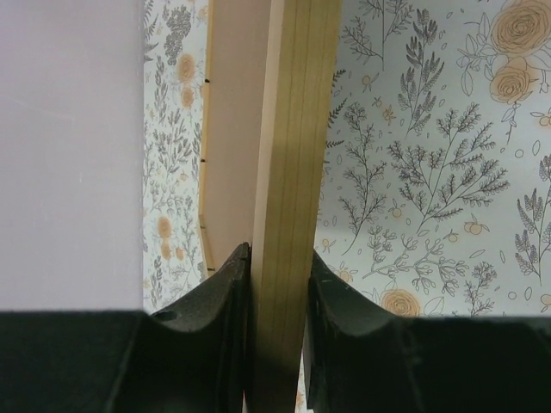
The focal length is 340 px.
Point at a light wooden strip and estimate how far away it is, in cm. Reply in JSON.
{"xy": [303, 36], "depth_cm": 8.2}
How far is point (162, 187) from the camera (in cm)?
56.3
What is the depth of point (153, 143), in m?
0.563
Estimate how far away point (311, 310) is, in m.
0.098
